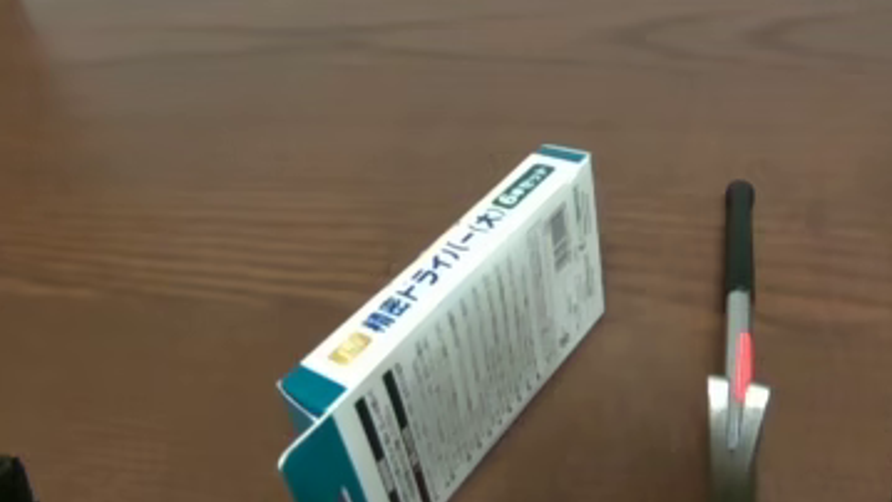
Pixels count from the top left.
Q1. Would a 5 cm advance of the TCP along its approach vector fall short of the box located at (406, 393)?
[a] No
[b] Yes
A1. [b] Yes

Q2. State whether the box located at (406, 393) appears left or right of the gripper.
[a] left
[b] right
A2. [a] left

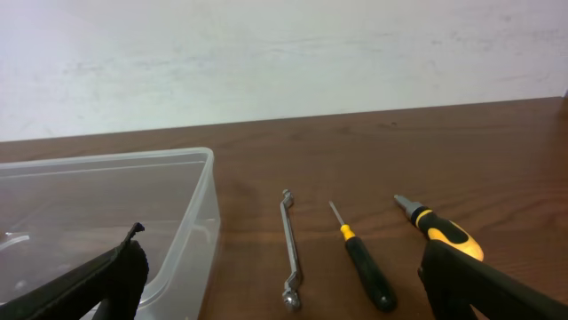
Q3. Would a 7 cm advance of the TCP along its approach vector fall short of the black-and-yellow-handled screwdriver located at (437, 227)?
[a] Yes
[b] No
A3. [a] Yes

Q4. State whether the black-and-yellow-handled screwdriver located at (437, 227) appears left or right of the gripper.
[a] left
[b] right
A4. [b] right

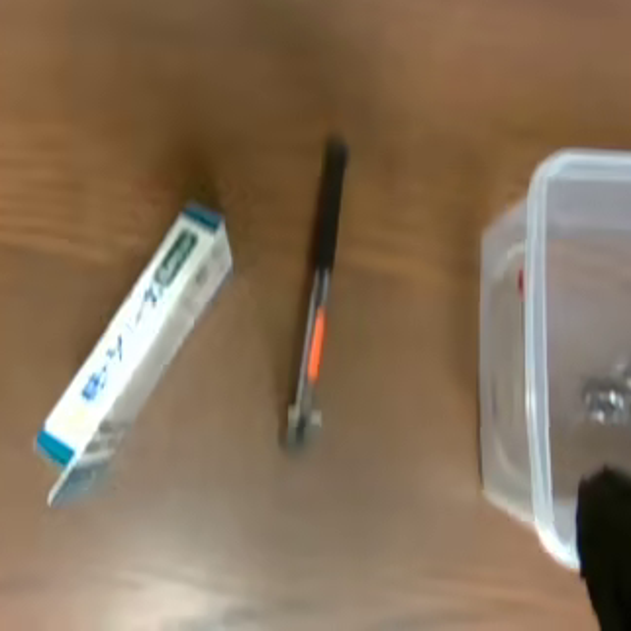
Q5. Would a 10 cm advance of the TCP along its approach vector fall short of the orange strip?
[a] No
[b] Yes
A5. [b] Yes

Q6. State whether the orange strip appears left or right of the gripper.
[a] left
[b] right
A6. [b] right

